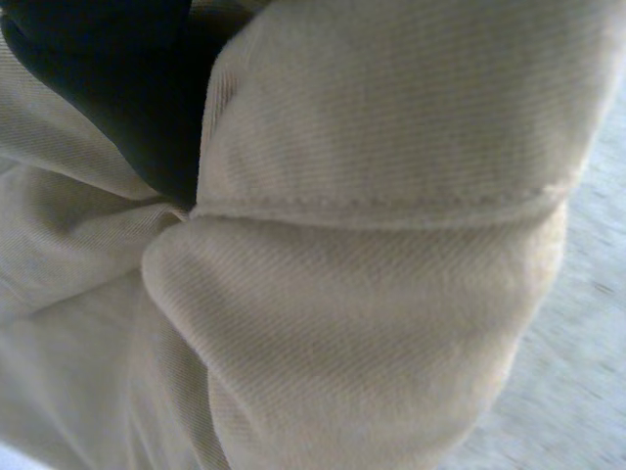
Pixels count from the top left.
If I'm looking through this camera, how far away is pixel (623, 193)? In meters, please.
approximately 0.521 m
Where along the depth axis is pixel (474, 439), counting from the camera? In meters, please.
approximately 0.434 m
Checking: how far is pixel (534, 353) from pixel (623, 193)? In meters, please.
approximately 0.262 m
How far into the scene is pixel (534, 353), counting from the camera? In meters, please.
approximately 0.459 m
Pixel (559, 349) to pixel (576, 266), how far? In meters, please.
approximately 0.109 m
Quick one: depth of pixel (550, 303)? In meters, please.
approximately 0.478 m
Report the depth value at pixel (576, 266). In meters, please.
approximately 0.491 m
